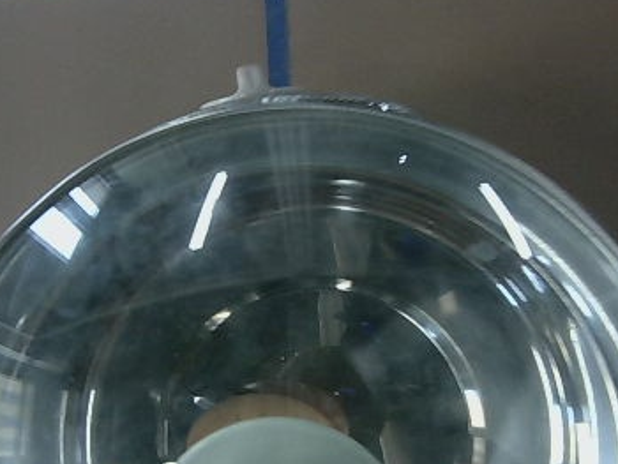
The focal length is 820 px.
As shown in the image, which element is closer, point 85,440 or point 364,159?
point 364,159

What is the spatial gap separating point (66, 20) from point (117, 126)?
0.056 metres

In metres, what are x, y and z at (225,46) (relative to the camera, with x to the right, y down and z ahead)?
(-0.039, -0.085, 0.379)

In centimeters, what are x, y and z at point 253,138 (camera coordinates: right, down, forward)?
(-1.7, -2.8, 24.5)

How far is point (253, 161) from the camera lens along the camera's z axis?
0.251 metres

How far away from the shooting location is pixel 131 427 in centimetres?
29.4

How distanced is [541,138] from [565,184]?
2.3 centimetres

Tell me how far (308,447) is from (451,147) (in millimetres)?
93

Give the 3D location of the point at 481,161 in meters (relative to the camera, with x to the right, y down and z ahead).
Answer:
(0.049, -0.020, 0.231)

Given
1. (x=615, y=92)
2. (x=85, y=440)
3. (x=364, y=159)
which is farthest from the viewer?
(x=615, y=92)

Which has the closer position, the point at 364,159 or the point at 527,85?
the point at 364,159

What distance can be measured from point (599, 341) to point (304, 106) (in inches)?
4.40

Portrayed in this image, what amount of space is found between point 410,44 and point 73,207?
185 mm

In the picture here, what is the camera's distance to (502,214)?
240mm

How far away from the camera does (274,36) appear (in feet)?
1.235

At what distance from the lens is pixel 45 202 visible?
0.245 metres

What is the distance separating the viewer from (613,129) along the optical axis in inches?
14.19

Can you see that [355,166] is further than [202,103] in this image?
No

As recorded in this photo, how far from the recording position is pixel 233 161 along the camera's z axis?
9.88 inches

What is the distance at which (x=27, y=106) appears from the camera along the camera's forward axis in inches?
15.24

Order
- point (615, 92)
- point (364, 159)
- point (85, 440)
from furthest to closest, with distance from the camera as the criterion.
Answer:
point (615, 92) > point (85, 440) > point (364, 159)

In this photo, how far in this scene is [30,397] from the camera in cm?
26.7

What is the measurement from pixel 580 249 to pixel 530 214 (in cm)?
1.7
